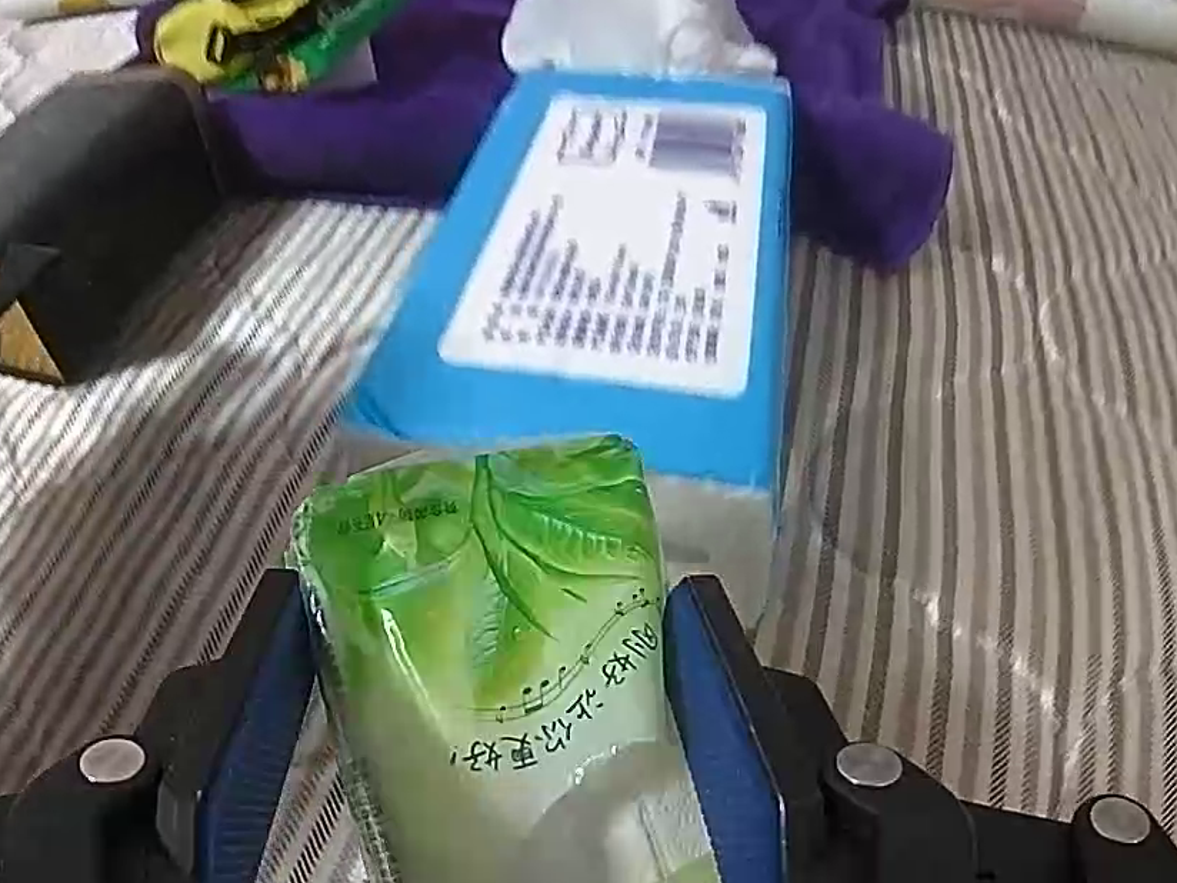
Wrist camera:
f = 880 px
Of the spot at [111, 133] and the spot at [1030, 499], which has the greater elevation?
the spot at [111, 133]

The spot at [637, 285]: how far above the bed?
about 62 millimeters

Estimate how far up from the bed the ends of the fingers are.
about 74 millimeters

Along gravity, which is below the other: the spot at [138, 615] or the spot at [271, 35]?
the spot at [138, 615]

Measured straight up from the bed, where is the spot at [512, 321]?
about 62 millimeters

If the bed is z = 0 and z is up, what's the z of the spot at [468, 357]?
about 61 millimeters

